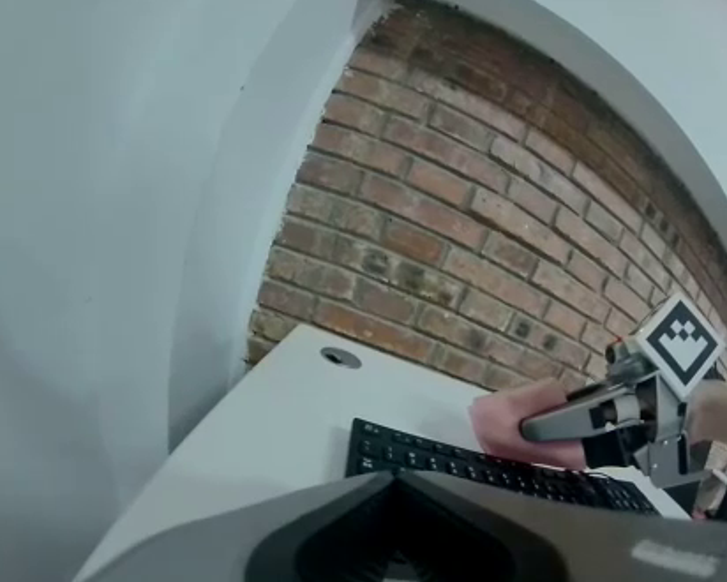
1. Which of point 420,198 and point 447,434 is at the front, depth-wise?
That's point 447,434.
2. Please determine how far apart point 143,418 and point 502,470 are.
Roughly 46.4 centimetres.
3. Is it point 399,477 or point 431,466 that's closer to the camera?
Point 399,477, I think.
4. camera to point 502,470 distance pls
It's roughly 19.1 centimetres from the lens.
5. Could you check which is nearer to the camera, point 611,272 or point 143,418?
Point 143,418 is closer to the camera.
